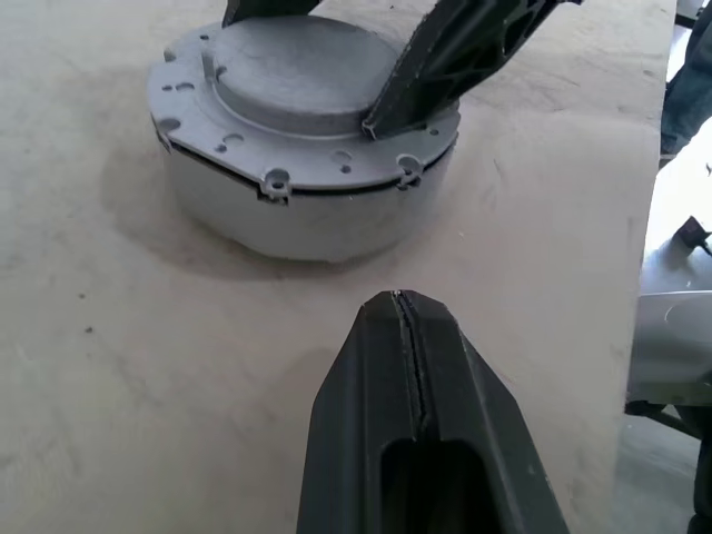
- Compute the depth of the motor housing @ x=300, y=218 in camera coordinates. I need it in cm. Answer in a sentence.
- The distance from the camera to the motor housing @ x=300, y=218 is 12.1 cm.
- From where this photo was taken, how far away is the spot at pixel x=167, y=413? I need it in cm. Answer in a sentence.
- Measured from the camera, the spot at pixel x=167, y=413 is 10.9 cm away.
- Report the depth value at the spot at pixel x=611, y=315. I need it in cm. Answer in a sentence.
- The camera is separated from the spot at pixel x=611, y=315 by 14.5 cm.
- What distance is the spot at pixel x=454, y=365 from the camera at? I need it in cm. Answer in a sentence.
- The camera depth at the spot at pixel x=454, y=365 is 6.5 cm.
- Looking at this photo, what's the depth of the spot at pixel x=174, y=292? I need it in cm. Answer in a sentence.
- The distance between the camera and the spot at pixel x=174, y=292 comes out to 13.1 cm.
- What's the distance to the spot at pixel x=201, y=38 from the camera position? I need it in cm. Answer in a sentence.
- The spot at pixel x=201, y=38 lies at roughly 15.2 cm from the camera.
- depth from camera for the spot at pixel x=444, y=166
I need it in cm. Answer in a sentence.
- The estimated depth of the spot at pixel x=444, y=166 from the camera is 13.6 cm.
